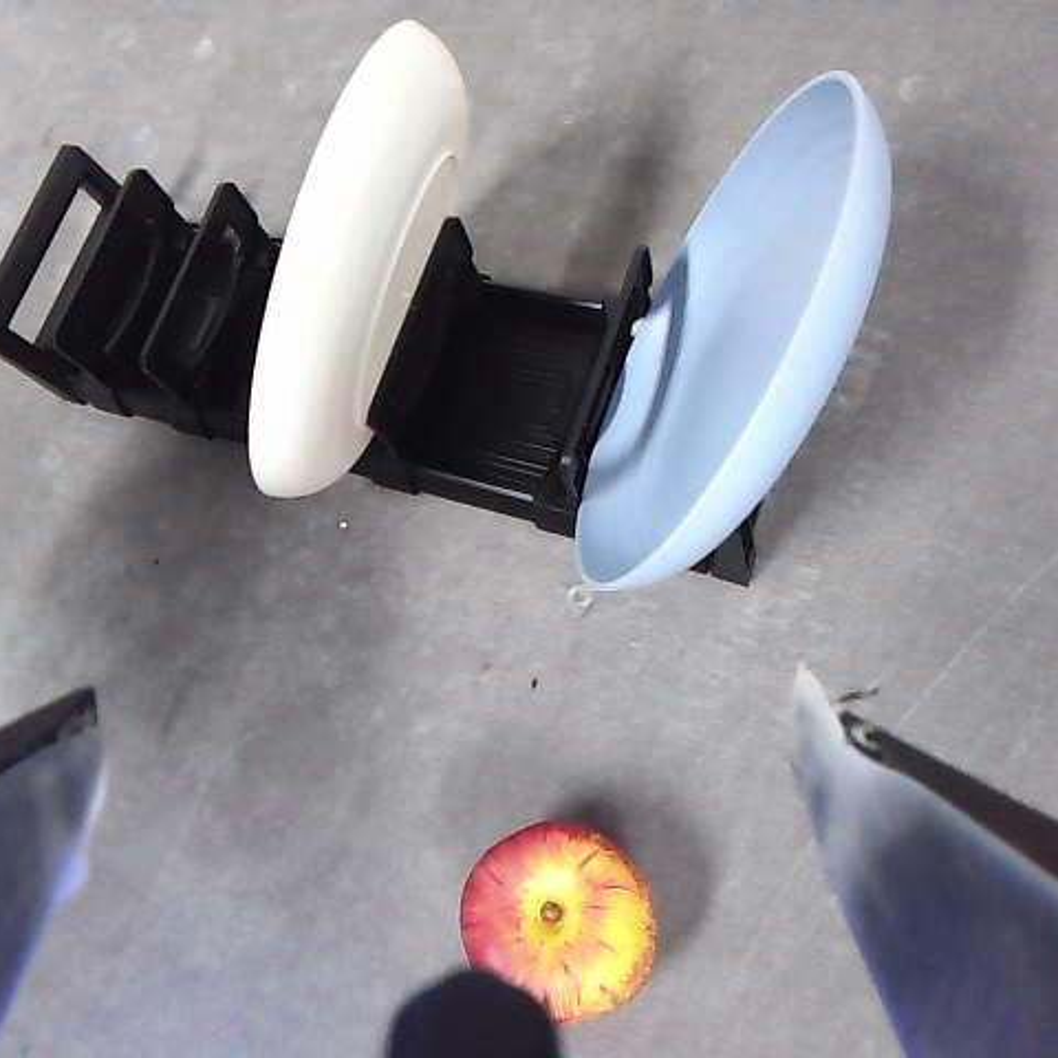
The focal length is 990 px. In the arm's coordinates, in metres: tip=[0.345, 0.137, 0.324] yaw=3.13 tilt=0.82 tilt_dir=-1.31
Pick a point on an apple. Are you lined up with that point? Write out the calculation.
Apple: at (558, 920)
Spot straight below the gripper: (645, 873)
Gap right in the image ≈ -0.031 m
Gap up in the image ≈ -0.017 m
Image right, in the arm's axes = (cos(yaw), sin(yaw)) = (cos(3.13), sin(3.13)) = (-1.000, 0.012)
Image up, in the arm's axes = (-sin(yaw), cos(yaw)) = (-0.012, -1.000)
Move = gap right × image right + gap up × image up = -0.031 × (-1.000, 0.012) + (-0.017) × (-0.012, -1.000) = (0.031, 0.017) m
Goal = tip + move = (0.345, 0.137) + (0.031, 0.017) = (0.376, 0.154) m
Distance to move = √(0.031² + 0.017²) = 0.035 m
Lined up (within 0.02 m)? 0.035 ≥ 0.02, so no
